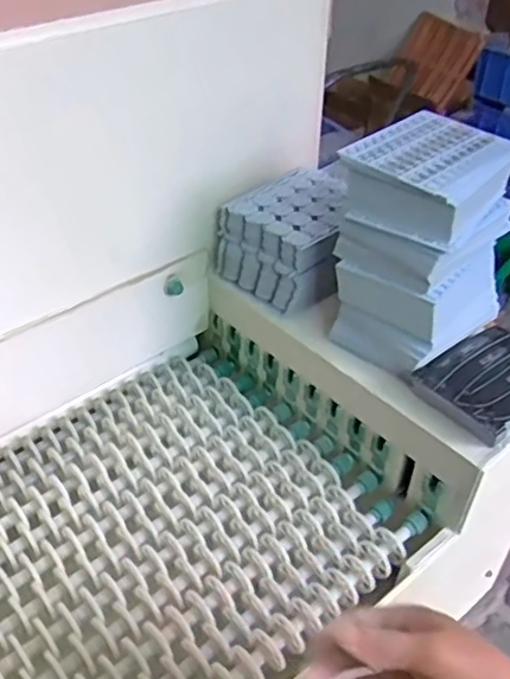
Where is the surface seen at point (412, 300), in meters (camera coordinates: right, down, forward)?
(0.149, -0.037, 0.661)

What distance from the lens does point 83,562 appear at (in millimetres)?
660

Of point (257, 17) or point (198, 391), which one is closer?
point (257, 17)

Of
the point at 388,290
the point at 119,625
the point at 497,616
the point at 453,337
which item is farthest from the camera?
the point at 497,616

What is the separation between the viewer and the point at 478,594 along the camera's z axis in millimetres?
907

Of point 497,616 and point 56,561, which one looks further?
point 497,616

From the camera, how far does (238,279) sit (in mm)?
827

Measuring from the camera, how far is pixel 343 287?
2.351ft

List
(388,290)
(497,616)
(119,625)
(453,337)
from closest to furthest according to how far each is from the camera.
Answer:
1. (119,625)
2. (388,290)
3. (453,337)
4. (497,616)

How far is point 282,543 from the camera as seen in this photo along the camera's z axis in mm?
679

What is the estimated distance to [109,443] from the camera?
0.779 m

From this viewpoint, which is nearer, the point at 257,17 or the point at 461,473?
the point at 461,473

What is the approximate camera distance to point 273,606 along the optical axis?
633 millimetres

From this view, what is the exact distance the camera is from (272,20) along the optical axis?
75.3cm

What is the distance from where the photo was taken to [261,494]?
728 mm

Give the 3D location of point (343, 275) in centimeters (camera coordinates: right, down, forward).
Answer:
(9.0, -6.5, 70.9)

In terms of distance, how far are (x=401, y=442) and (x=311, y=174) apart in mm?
354

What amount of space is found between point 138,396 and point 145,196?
24.1 centimetres

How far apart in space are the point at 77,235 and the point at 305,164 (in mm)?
299

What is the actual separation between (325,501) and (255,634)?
162 millimetres

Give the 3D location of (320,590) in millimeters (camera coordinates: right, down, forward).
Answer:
(62, 238, 643)

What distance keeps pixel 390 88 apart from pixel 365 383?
6.106 feet

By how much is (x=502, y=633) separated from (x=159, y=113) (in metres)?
1.328
